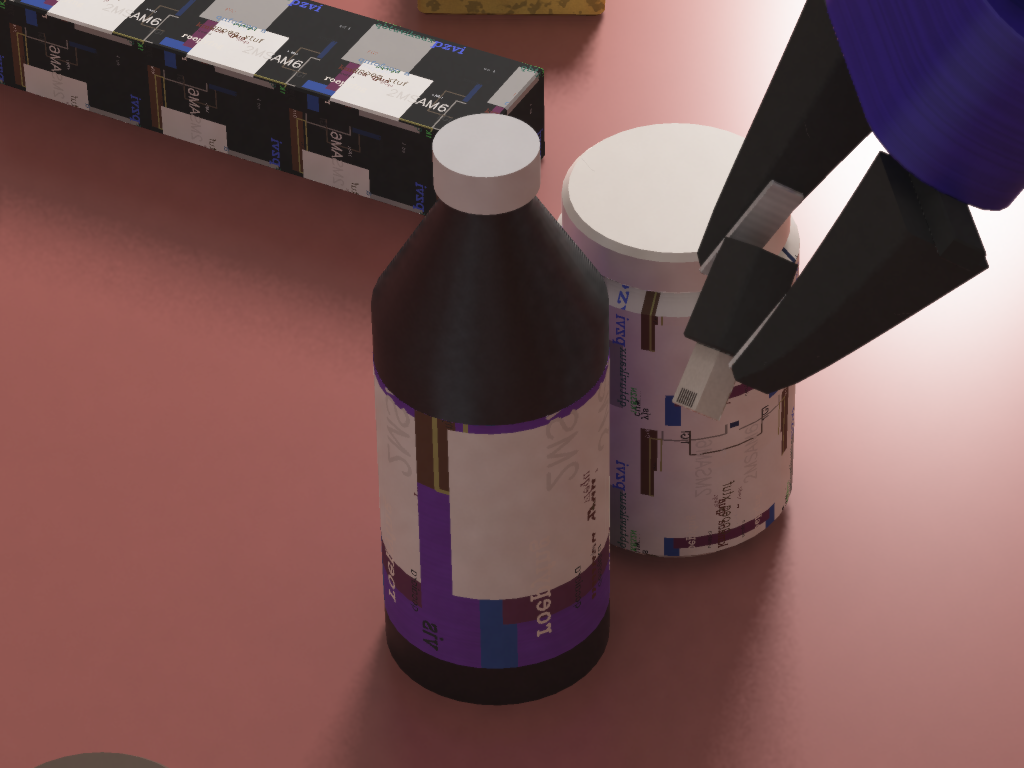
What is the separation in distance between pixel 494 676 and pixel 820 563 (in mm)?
118

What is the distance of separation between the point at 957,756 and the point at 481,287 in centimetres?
20.5

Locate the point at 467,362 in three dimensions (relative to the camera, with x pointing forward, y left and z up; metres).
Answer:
(1.269, 0.012, 0.006)

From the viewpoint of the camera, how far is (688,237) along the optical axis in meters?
1.328

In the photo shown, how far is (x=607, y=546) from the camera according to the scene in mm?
1345

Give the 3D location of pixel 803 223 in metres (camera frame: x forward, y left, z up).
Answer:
(1.529, -0.098, 0.054)

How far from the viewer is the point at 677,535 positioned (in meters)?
1.385

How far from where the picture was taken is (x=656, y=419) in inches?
53.41

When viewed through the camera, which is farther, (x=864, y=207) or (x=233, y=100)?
(x=233, y=100)

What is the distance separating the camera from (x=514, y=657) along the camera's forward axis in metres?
1.337

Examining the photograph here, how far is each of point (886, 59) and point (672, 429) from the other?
0.390 metres

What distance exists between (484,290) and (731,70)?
1.164 feet

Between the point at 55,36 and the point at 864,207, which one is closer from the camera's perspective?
the point at 864,207

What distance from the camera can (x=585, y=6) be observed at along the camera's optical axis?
1.621 metres

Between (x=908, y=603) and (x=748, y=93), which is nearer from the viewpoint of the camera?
(x=908, y=603)

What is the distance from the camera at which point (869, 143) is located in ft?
5.131

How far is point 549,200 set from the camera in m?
1.542

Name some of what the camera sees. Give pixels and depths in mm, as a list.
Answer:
- bottle (493, 431): 1281 mm
